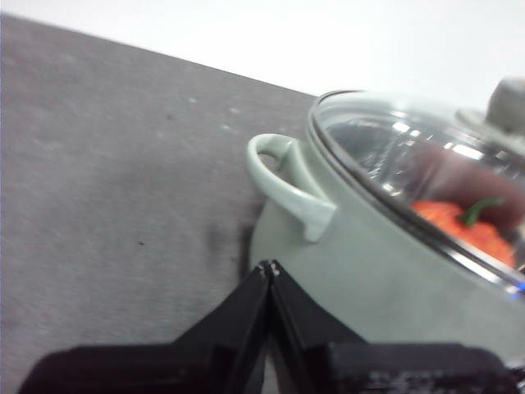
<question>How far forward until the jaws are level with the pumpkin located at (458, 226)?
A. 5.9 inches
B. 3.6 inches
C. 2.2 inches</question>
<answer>A. 5.9 inches</answer>
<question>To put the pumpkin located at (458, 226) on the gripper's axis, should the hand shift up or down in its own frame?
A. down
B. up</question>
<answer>A. down</answer>
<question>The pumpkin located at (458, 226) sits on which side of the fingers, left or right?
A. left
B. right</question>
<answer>B. right</answer>
